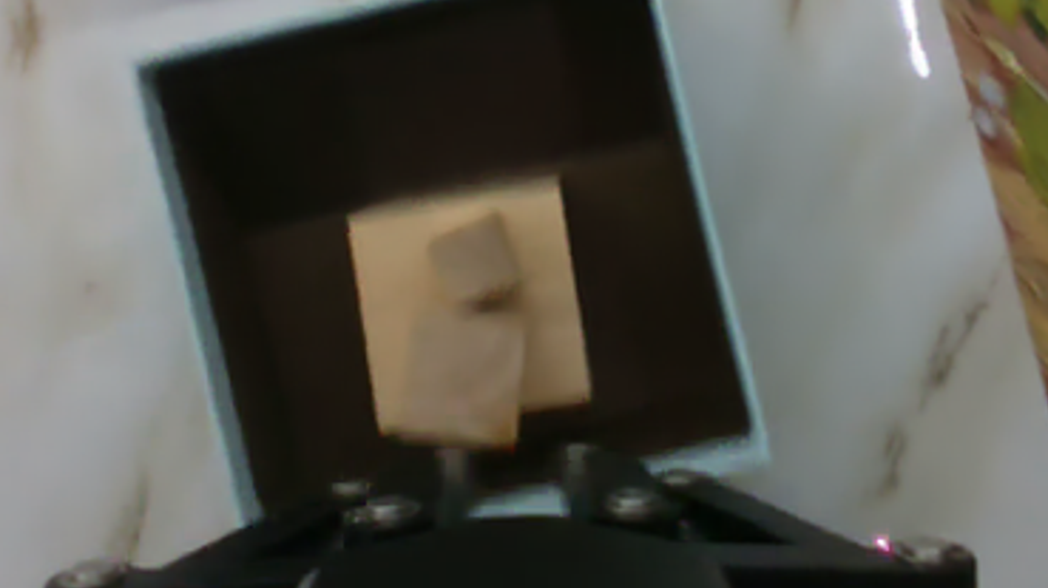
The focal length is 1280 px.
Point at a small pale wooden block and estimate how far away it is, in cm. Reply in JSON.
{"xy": [472, 248], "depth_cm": 33.9}
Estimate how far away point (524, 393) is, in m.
0.35
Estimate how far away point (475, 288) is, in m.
0.34
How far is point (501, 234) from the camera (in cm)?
34.1
